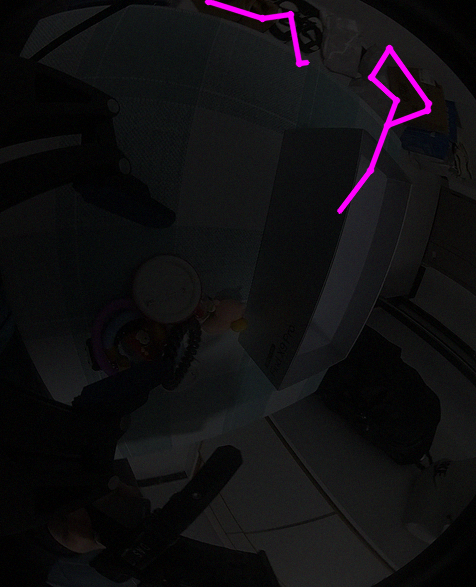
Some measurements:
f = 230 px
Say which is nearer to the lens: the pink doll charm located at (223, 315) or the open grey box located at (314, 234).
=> The open grey box.
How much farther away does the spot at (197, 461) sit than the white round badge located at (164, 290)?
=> 949 mm.
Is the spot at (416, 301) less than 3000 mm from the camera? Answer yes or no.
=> Yes.
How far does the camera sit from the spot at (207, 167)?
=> 117 mm.
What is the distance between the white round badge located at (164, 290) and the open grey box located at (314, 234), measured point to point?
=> 91 mm.
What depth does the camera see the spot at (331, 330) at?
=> 214 mm.
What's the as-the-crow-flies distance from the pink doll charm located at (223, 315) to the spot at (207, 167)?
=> 97 mm.
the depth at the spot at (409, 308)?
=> 1493 mm.
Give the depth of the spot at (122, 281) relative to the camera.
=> 126 mm.
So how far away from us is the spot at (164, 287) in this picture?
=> 127 mm.
